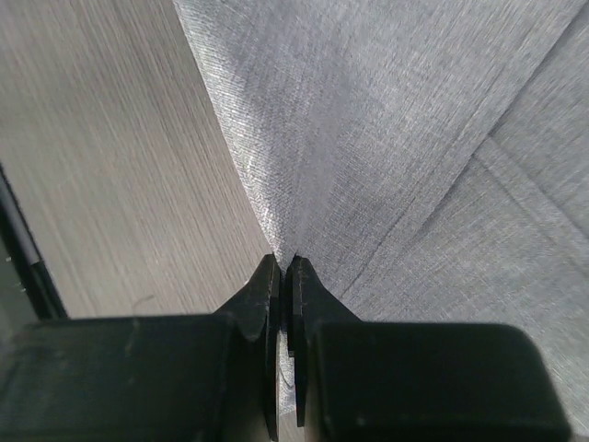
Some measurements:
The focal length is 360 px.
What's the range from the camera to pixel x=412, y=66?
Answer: 0.154 m
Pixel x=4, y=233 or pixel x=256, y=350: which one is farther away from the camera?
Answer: pixel x=4, y=233
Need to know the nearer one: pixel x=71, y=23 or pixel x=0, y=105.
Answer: pixel x=71, y=23
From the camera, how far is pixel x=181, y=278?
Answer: 0.237 m
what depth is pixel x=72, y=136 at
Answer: 0.246 m
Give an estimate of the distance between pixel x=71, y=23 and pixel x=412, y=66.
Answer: 0.212 m
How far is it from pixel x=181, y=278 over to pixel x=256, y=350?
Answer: 0.183 m
